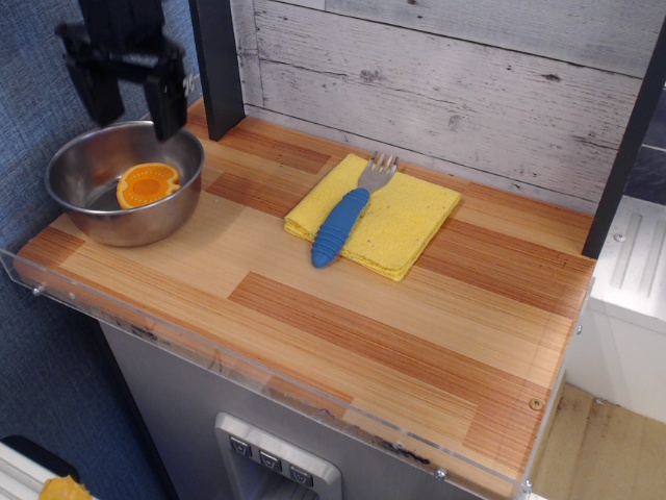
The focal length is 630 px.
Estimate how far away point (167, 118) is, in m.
0.421
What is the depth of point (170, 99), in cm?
41.5
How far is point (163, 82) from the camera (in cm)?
40.4
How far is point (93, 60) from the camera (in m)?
0.429
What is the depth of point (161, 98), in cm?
40.8
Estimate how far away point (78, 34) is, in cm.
41.7
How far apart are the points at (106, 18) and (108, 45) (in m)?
0.019
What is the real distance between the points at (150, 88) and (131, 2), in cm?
5.2
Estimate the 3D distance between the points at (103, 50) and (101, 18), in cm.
2.1
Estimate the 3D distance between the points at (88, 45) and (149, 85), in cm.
4.9
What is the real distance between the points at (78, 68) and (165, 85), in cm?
6.7
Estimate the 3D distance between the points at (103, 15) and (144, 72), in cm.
4.2
